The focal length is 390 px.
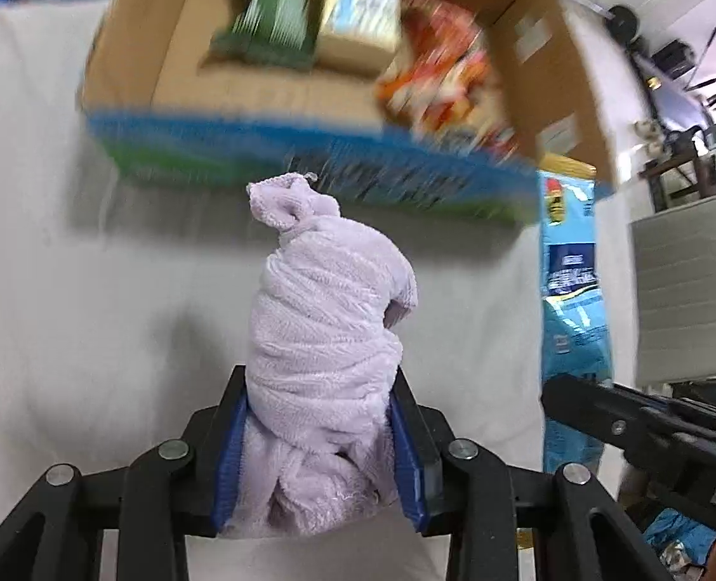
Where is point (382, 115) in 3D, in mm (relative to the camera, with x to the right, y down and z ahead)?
(23, -143, 297)

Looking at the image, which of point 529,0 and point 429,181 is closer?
point 429,181

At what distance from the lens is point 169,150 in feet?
0.642

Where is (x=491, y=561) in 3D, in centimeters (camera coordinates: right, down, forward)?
(2.2, 4.3, 4.8)

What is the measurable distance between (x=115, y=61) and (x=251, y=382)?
216 millimetres

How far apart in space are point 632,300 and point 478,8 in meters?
0.379

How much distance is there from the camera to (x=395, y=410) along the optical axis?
92 millimetres

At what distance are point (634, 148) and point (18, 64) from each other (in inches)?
93.47

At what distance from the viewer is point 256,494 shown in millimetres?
85

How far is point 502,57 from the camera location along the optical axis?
12.68 inches

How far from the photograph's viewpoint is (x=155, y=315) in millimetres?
231

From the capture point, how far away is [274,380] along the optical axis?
8.8 cm

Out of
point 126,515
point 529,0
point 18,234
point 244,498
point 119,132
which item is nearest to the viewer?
point 126,515

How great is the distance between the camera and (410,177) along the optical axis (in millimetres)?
235

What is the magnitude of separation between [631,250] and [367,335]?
1.502 ft

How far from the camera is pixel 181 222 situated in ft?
0.797

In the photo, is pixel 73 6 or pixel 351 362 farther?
pixel 73 6

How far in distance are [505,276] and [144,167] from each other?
0.964 feet

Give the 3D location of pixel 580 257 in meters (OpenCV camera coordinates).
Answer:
(0.085, -0.011, 0.130)

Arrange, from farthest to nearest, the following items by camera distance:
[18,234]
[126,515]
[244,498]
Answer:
[18,234], [244,498], [126,515]

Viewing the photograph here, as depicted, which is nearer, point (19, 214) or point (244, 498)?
point (244, 498)

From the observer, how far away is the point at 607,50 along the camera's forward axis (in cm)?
173.0

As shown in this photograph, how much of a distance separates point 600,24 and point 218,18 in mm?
2816
